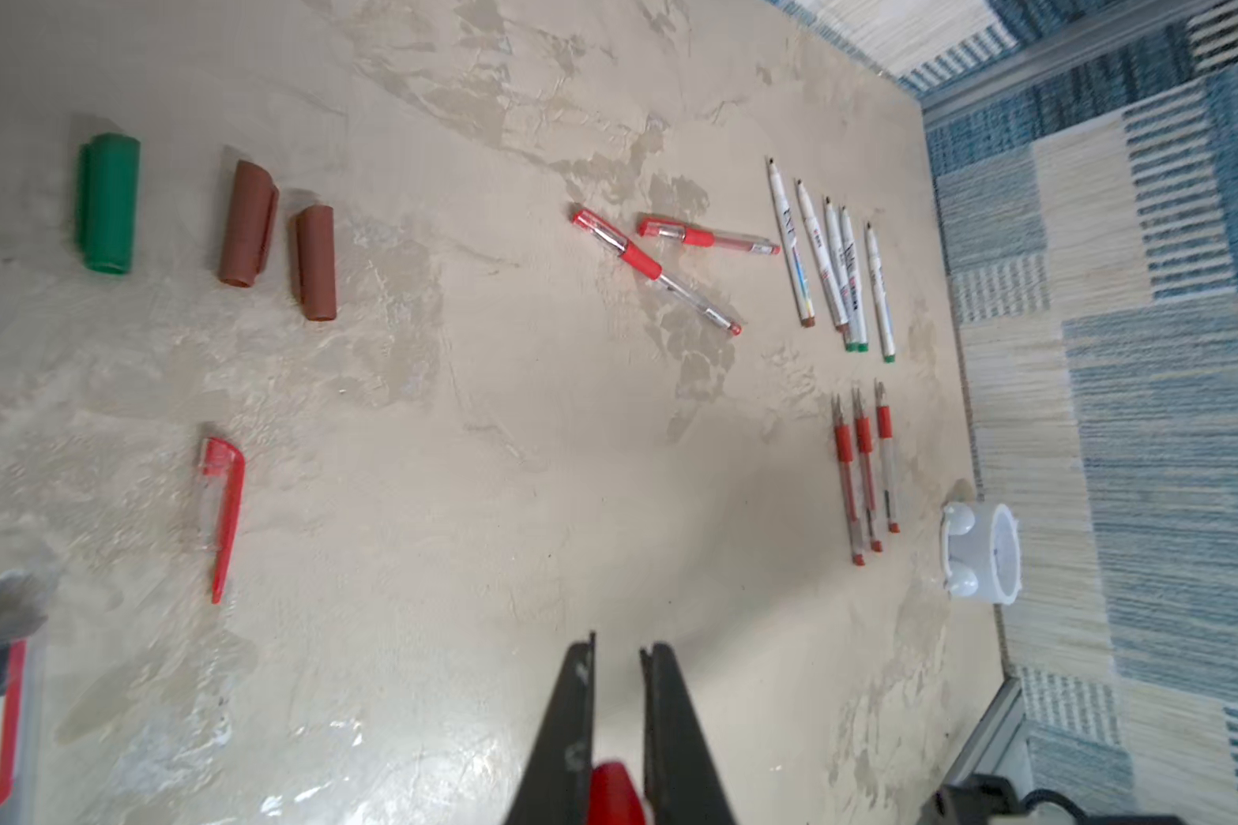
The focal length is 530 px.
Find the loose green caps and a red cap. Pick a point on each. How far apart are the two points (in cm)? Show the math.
Loose green caps: at (110, 202), depth: about 17.4 cm
Red cap: at (615, 814), depth: about 7.8 cm
Difference in the image plane: about 20.3 cm
Depth difference = 17.4 - 7.8 = 9.6 cm
Straight-line distance = sqrt(difference in the image plane^2 + depth difference^2) = sqrt(20.3^2 + 9.6^2) = 22.5 cm
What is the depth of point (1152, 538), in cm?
58.2
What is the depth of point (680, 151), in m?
0.376
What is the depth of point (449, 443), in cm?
24.4
